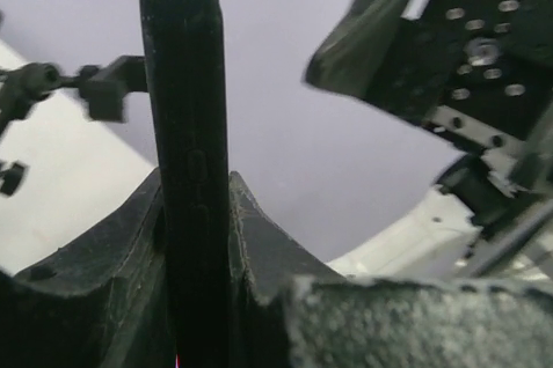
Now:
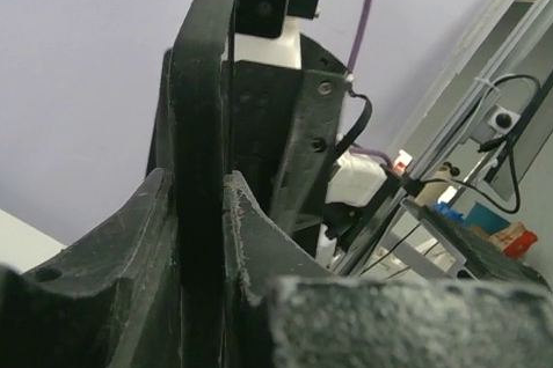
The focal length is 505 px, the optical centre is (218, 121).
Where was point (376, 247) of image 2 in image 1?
[520, 253]
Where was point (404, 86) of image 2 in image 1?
out of view
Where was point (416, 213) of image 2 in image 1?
out of view
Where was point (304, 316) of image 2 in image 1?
on the gripper
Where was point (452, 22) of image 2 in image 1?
out of view
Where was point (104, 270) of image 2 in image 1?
on the gripper
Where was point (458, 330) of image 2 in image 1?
on the gripper
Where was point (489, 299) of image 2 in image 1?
on the gripper
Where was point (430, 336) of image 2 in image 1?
on the gripper
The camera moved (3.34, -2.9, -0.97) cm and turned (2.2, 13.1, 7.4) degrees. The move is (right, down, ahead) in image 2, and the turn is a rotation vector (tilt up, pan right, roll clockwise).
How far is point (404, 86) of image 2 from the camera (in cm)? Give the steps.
Match in image 1: out of view, so can't triangulate
Estimated depth ≈ 87.0 cm
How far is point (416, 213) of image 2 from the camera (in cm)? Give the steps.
Match in image 1: out of view, so can't triangulate
Estimated depth ≈ 74.2 cm
